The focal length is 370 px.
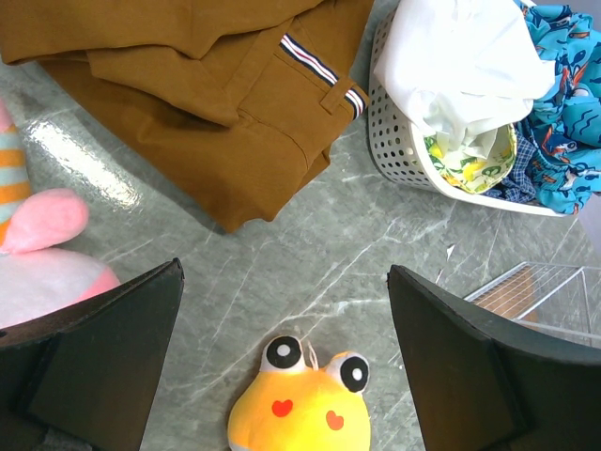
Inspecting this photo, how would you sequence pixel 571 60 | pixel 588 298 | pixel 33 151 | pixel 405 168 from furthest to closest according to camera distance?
pixel 588 298 > pixel 571 60 > pixel 405 168 > pixel 33 151

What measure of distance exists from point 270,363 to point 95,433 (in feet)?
0.754

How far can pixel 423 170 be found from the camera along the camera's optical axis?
0.323m

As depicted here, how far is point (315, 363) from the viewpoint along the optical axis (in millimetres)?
359

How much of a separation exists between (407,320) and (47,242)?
18.0 cm

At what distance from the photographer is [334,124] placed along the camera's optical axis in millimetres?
295

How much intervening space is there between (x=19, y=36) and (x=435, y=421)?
24.2 cm

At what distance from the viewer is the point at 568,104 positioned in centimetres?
42.6

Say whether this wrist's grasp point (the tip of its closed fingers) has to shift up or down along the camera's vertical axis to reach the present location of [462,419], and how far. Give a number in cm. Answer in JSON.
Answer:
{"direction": "down", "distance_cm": 2.5}

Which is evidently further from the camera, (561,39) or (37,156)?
(561,39)

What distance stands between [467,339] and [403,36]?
0.288 m

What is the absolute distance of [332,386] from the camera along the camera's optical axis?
0.969ft

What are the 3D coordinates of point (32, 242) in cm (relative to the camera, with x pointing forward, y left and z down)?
(18.5, 13.6, 0.8)

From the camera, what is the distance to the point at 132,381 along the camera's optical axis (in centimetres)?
10.7

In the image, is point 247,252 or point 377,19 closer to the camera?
point 247,252

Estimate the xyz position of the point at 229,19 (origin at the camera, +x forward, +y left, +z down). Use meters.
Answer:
(0.255, 0.049, -0.146)

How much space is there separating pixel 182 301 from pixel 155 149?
12.5cm

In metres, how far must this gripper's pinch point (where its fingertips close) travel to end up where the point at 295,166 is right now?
0.122

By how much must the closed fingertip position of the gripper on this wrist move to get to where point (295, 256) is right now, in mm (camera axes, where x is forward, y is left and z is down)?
(201, -2, 9)

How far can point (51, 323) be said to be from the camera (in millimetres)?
85

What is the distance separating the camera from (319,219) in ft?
1.199

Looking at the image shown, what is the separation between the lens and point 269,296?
33.6 centimetres

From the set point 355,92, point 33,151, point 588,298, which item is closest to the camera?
point 33,151

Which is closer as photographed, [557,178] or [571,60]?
[557,178]

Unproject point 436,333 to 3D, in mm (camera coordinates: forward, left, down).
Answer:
(97, -36, 28)

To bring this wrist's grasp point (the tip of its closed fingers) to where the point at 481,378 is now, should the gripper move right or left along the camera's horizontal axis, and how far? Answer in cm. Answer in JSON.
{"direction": "right", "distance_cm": 4.2}

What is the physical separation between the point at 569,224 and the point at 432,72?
0.550 meters
